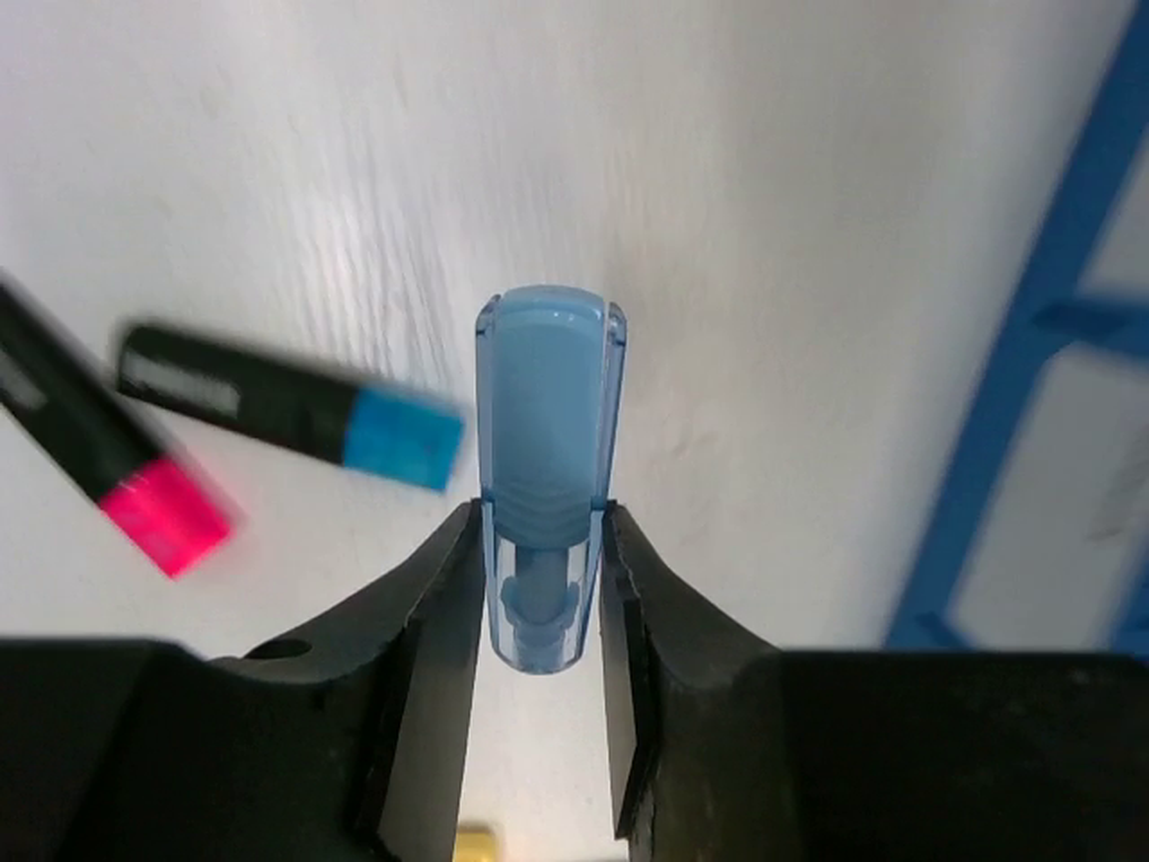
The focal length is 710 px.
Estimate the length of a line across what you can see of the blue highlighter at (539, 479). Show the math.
Physical span ≈ 2.6 cm
Opposite edges: (482, 479), (609, 479)
Apparent span = 609 - 482 = 127 px
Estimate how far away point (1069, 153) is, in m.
0.212
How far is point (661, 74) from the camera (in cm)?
20.3
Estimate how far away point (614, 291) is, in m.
0.222
